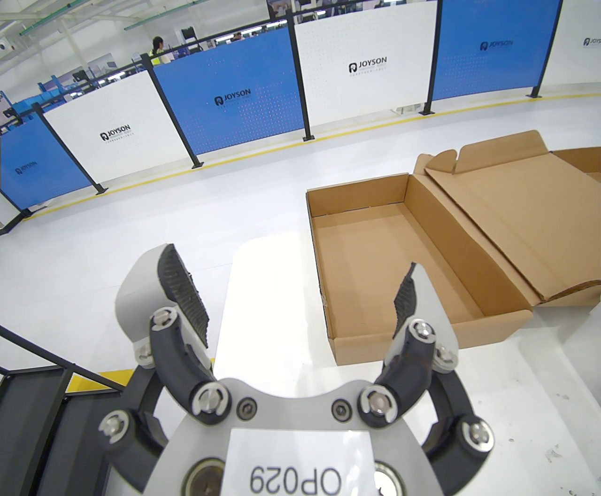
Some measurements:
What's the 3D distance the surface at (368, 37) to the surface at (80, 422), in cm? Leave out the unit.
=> 334.1
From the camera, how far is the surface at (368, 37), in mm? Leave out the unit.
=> 2004
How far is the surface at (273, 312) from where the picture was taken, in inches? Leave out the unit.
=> 13.9
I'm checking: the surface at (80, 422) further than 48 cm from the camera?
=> Yes.
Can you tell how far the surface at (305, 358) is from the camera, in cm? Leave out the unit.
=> 29.3
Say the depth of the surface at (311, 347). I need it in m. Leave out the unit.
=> 0.303
